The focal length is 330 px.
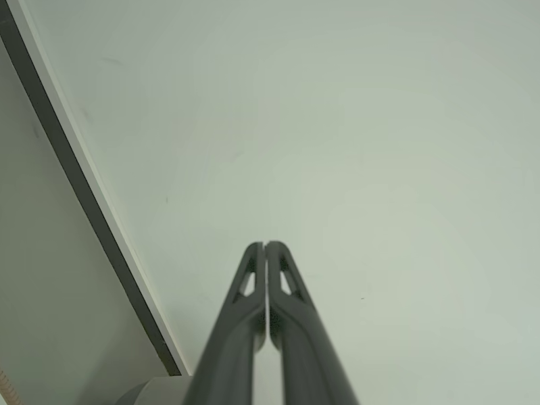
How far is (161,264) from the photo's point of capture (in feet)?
2.56

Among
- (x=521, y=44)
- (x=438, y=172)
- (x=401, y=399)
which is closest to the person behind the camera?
(x=521, y=44)

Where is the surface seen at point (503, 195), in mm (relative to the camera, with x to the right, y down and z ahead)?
(461, -13, 658)

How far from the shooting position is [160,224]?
731mm

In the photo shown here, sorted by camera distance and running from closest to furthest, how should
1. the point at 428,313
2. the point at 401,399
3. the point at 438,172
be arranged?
the point at 438,172
the point at 428,313
the point at 401,399

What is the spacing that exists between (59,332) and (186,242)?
12.13 inches

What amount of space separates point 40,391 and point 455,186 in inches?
33.87

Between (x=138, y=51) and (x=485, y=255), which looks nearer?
(x=138, y=51)

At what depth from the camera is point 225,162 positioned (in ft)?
2.17

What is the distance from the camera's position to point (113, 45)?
0.58 meters

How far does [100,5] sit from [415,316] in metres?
0.93

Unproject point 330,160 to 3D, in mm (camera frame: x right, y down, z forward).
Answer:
(117, -80, 651)

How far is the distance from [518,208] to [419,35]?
1.312 feet

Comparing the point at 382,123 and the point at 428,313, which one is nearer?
the point at 382,123

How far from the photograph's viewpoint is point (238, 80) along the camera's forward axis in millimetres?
596

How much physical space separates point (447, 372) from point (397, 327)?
0.24m

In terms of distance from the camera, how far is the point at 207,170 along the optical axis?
67.1 cm

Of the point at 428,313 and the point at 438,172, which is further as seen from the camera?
the point at 428,313

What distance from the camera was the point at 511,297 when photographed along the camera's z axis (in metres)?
0.76

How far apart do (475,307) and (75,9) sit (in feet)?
3.39

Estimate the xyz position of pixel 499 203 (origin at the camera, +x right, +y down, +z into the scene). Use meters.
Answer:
(0.461, 0.002, 0.666)

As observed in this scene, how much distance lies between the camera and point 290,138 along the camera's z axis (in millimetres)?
635

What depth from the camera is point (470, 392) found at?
918mm
